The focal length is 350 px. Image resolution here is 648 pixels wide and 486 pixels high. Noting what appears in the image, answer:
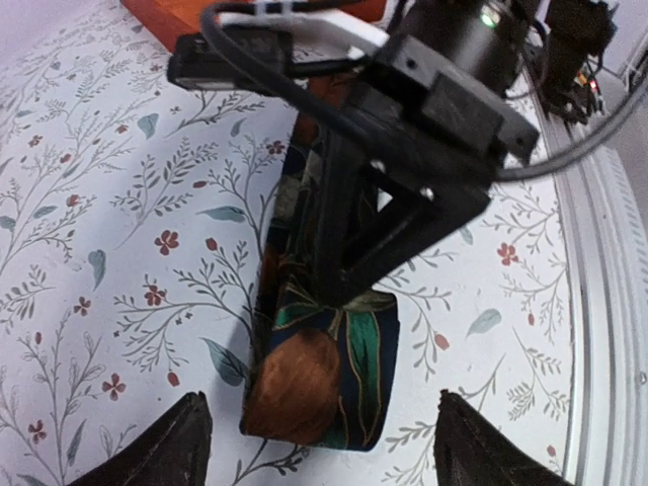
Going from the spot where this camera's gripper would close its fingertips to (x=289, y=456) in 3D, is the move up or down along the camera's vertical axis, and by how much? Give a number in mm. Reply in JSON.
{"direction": "down", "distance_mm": 55}

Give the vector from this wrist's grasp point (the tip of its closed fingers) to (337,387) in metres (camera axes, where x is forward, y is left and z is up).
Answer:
(0.031, -0.006, -0.006)

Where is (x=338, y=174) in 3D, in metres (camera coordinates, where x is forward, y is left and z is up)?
(0.121, -0.006, 0.022)

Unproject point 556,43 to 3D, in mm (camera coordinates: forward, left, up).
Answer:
(322, -301, 249)

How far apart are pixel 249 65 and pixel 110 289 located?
163mm

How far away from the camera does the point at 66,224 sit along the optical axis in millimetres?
199

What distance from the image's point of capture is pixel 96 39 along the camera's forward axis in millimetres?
340

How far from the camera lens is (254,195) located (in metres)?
0.225

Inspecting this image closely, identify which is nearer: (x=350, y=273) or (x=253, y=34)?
(x=253, y=34)

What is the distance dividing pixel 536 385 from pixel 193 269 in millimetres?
220

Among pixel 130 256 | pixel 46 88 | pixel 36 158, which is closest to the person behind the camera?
pixel 130 256

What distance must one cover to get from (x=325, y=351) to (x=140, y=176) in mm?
186

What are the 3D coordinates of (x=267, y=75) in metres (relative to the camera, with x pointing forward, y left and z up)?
(0.085, 0.014, 0.044)

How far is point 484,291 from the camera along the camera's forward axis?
0.664 feet

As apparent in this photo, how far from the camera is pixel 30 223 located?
0.644 feet

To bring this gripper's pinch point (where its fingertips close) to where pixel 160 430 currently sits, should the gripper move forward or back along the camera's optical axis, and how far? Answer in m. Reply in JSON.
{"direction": "back", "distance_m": 0.025}

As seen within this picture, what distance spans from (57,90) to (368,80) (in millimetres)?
364

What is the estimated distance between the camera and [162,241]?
0.658 feet

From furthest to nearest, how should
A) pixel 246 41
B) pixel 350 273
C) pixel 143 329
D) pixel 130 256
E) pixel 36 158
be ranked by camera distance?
1. pixel 36 158
2. pixel 130 256
3. pixel 143 329
4. pixel 350 273
5. pixel 246 41

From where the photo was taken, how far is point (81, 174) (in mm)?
223

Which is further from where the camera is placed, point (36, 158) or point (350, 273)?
point (36, 158)

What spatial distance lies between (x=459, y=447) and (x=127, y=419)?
0.160 meters

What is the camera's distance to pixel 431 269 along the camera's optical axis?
207 millimetres

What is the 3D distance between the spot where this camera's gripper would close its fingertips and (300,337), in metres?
0.042

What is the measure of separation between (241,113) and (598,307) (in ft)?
1.064

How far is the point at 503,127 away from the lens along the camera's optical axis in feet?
0.323
